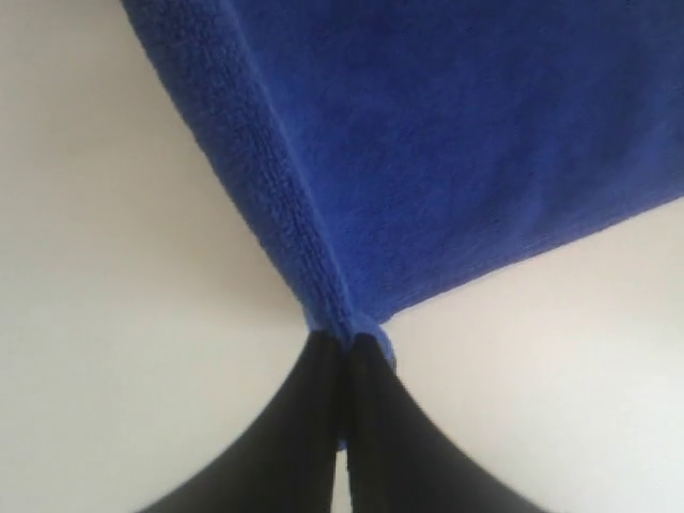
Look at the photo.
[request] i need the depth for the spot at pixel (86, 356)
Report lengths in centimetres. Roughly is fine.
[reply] roughly 20 cm
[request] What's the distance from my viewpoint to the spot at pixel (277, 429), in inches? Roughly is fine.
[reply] roughly 3 in
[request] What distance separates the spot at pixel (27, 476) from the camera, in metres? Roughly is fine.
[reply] roughly 0.19 m
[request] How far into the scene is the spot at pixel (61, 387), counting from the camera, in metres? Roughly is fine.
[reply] roughly 0.20 m
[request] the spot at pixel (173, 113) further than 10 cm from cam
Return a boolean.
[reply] true
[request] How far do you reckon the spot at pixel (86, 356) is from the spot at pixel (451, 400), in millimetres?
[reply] roughly 148 mm
